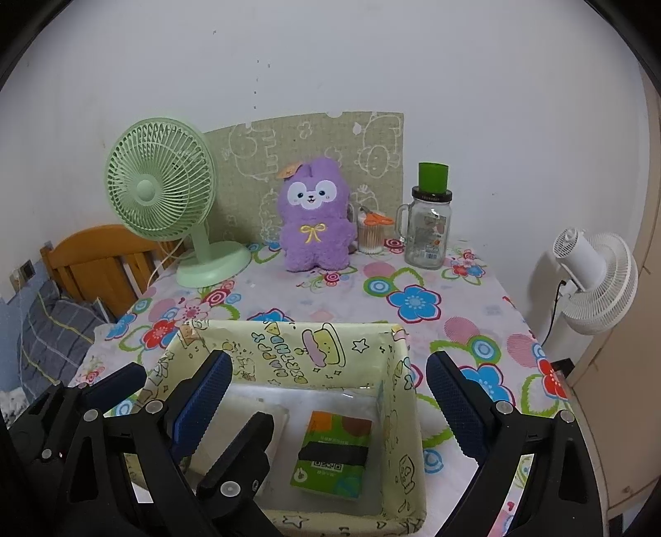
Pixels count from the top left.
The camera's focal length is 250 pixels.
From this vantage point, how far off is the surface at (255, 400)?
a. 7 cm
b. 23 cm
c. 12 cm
b. 23 cm
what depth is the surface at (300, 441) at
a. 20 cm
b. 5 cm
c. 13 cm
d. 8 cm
a. 20 cm
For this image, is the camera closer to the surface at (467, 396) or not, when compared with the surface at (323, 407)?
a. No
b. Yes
b. Yes
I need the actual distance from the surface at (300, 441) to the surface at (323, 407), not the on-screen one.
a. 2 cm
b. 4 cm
b. 4 cm
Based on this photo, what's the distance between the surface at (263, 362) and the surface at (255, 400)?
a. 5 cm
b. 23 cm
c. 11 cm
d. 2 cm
a. 5 cm
